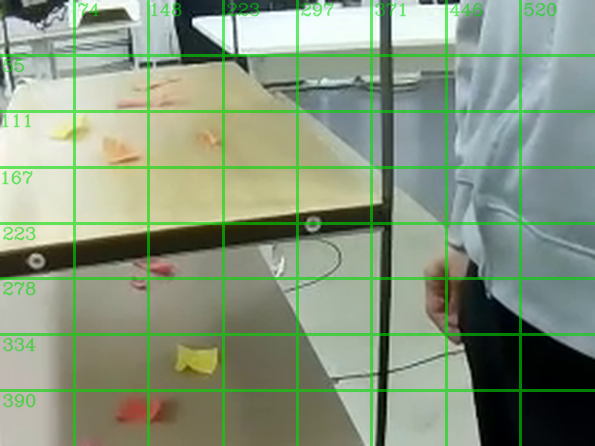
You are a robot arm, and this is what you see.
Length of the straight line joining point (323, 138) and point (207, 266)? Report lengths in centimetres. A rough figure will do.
26 cm
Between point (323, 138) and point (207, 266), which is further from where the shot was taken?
point (207, 266)
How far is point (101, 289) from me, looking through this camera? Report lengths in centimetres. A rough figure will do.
68 cm
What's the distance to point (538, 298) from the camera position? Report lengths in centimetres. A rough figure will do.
61 cm
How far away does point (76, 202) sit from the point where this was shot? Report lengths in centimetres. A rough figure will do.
41 cm
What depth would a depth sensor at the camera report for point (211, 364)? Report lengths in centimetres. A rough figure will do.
56 cm
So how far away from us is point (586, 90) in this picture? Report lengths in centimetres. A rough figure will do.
53 cm
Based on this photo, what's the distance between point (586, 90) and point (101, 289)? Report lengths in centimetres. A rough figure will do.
42 cm
